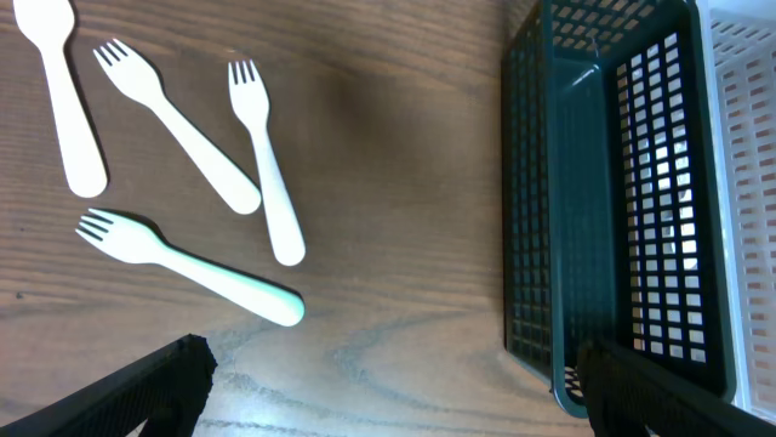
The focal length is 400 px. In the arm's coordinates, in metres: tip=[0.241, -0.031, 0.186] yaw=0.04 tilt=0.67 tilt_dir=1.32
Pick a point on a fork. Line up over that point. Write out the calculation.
Fork: at (119, 236)
Going straight down, the gripper lands at: (329, 313)
Gap right in the picture ≈ -0.139 m
Gap up in the picture ≈ 0.049 m
Picture right, in the arm's axes = (cos(yaw), sin(yaw)) = (cos(0.04), sin(0.04)) = (0.999, 0.040)
Picture up, in the arm's axes = (-sin(yaw), cos(yaw)) = (-0.040, 0.999)
Move = gap right × picture right + gap up × picture up = -0.139 × (0.999, 0.040) + 0.049 × (-0.040, 0.999) = (-0.141, 0.043) m
Goal = tip + move = (0.241, -0.031) + (-0.141, 0.043) = (0.100, 0.012) m
Length of the move = √((-0.141)² + 0.043²) = 0.147 m
Already lined up (within 0.02 m)? 0.147 ≥ 0.02, so no
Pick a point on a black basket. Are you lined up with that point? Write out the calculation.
Black basket: at (615, 267)
Going straight down, the gripper lands at: (329, 313)
Gap right in the picture ≈ 0.236 m
Gap up in the picture ≈ 0.038 m
Picture right, in the arm's axes = (cos(yaw), sin(yaw)) = (cos(0.04), sin(0.04)) = (0.999, 0.040)
Picture up, in the arm's axes = (-sin(yaw), cos(yaw)) = (-0.040, 0.999)
Move = gap right × picture right + gap up × picture up = 0.236 × (0.999, 0.040) + 0.038 × (-0.040, 0.999) = (0.234, 0.047) m
Goal = tip + move = (0.241, -0.031) + (0.234, 0.047) = (0.475, 0.016) m
Length of the move = √(0.234² + 0.047²) = 0.239 m
Lined up (within 0.02 m)? 0.239 ≥ 0.02, so no
